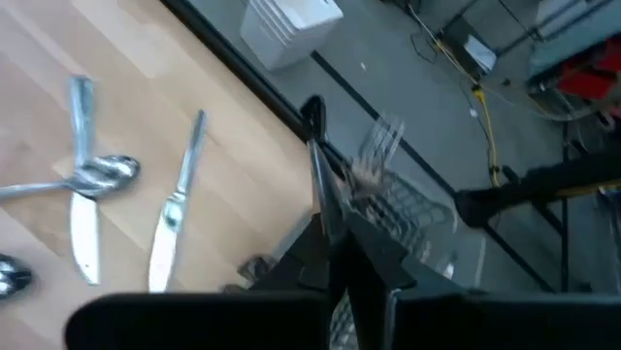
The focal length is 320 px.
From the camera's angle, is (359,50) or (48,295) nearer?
(48,295)

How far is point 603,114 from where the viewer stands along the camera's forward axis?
10.946 feet

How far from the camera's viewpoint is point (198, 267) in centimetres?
32.1

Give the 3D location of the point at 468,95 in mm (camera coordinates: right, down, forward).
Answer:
(1302, -628, 2565)

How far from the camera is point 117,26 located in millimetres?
384

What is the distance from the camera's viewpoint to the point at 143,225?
1.024 feet

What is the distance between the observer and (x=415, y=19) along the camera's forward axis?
104.45 inches

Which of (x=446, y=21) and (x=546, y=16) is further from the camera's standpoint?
(x=546, y=16)

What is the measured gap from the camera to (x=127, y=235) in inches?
11.88

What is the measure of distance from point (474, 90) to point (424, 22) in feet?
2.380

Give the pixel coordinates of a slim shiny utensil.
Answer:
(326, 195)

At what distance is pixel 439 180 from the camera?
1.960 m

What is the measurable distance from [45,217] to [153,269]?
0.103m

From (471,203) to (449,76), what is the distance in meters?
1.191

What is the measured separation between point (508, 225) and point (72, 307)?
2.402m

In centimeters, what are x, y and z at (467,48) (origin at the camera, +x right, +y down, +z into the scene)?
(131.1, -103.0, 259.4)

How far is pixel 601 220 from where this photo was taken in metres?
2.799
